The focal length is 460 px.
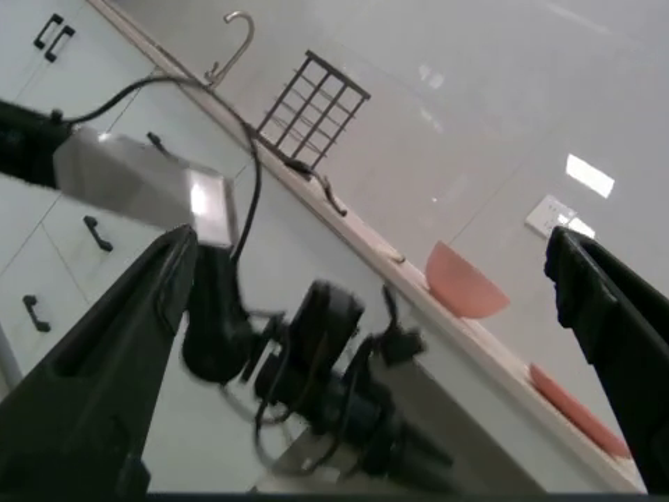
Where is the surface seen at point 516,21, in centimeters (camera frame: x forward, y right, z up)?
(126.7, 50.9, 64.3)

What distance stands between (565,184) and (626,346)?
115.9cm

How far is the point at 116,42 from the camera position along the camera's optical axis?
111.3cm

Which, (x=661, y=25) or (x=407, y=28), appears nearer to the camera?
(x=661, y=25)

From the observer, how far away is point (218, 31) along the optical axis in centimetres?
181.1

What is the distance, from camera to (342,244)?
680 millimetres

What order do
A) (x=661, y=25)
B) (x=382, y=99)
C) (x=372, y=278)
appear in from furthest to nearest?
(x=382, y=99), (x=661, y=25), (x=372, y=278)

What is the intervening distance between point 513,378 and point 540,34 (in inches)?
42.35

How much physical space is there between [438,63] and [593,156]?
20.68 inches

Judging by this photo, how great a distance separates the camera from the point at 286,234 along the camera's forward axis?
0.732 m

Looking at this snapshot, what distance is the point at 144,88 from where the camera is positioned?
1.024 metres

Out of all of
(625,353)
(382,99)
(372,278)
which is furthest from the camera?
(382,99)

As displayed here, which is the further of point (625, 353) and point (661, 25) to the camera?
point (661, 25)

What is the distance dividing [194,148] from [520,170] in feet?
2.632

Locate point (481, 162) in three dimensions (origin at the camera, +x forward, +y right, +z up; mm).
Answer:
(1223, 395, 237)

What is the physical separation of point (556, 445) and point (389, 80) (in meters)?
1.185

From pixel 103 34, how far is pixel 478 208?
3.436 ft

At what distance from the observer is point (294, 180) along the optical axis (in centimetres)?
73.9

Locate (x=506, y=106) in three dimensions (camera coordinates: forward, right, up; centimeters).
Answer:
(122.5, 46.5, 38.9)

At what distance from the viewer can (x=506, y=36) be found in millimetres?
1271

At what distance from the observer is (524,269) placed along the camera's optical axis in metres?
1.112

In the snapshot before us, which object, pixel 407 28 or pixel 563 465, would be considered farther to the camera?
pixel 407 28

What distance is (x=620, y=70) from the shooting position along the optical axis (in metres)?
1.112
